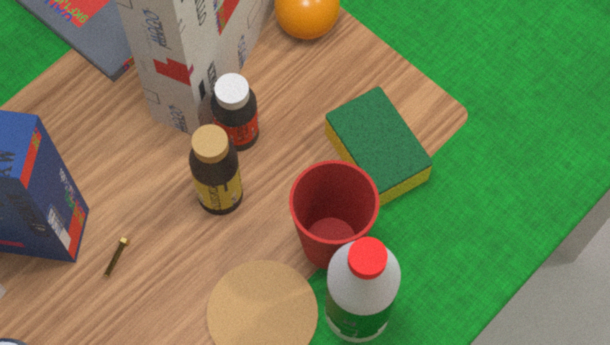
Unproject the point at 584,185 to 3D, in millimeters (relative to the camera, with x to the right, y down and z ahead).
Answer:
(265, 13, 935)

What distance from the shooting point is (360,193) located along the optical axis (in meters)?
0.85

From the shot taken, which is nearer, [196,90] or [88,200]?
[196,90]

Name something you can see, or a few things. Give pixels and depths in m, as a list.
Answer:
- bottle (215, 170): 0.836 m

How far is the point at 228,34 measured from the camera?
0.89 m

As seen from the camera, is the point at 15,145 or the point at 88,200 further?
the point at 88,200

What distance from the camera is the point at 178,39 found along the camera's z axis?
2.565 ft

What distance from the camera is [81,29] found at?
0.98m

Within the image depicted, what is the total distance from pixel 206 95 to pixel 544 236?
33.9cm

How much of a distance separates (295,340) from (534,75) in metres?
0.36

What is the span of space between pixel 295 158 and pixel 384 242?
118 millimetres

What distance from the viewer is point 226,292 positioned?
887 millimetres

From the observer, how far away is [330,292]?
792mm

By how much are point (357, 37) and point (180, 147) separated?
0.21 metres

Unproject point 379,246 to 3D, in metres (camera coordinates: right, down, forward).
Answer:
(0.056, 0.056, 0.747)

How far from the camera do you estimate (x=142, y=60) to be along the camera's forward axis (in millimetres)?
846

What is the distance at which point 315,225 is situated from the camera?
0.91m
